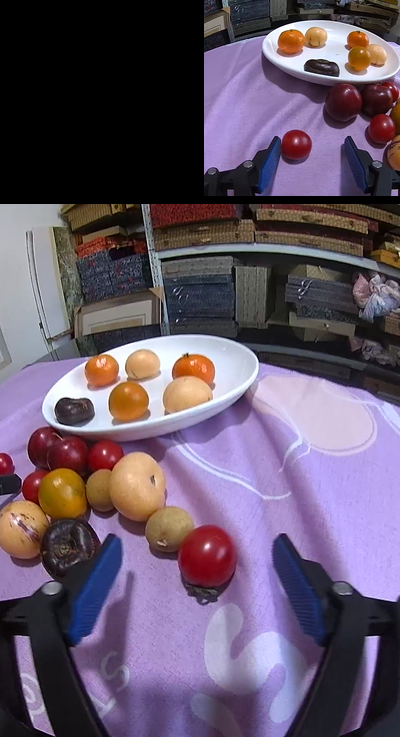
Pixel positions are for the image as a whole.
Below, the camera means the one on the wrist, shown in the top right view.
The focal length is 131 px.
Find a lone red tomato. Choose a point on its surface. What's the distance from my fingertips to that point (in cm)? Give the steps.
Where the fingertips would meet: at (313, 139), depth ≈ 13.1 cm
Lone red tomato: at (297, 144), depth ≈ 10.6 cm
Forward = object depth - fingertip depth = 10.6 - 13.1 = -2.5 cm
Right of the fingertips ≈ -1.3 cm
Down from the fingertips ≈ -0.1 cm
Distance = √(forward² + right² + down²) = √((-2.5)² + (-1.3)² + (-0.1)²) = 2.8 cm
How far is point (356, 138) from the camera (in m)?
0.132
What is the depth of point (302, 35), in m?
0.207
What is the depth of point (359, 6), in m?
0.979
